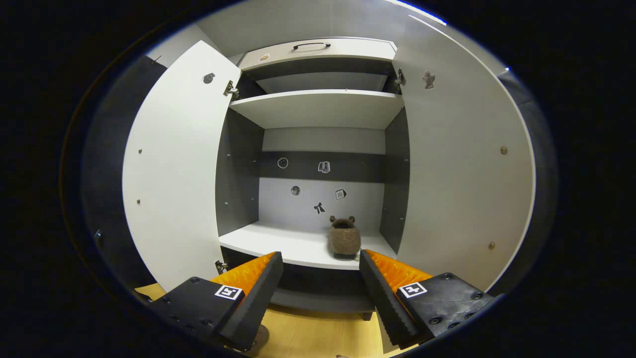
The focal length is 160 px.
Query: What's the range from the camera to the shoe cabinet @ (318,107)?
Result: Approximately 41.9 centimeters.
Query: How far does the camera sit from the point at (195,153)?
Result: It's about 28.1 centimeters away.
Query: Compute the depth of the point at (246,75) in camera coordinates.
Result: It's about 38.9 centimeters away.
Query: What distance is there between the point at (195,153) and the shoe cabinet @ (318,107)?
Result: I'd say 36.3 centimeters.
Query: If I'm looking through this camera, how far away is the point at (420,152)?
Result: That's 24.3 centimeters.
Query: Could you estimate how far the point at (265,143) is from the camera?
Result: The point at (265,143) sits about 61.5 centimeters away.
Query: Is the point at (223,92) further away from the camera than the point at (378,218)? Write 1 for yes and 0 for no.
Result: 0
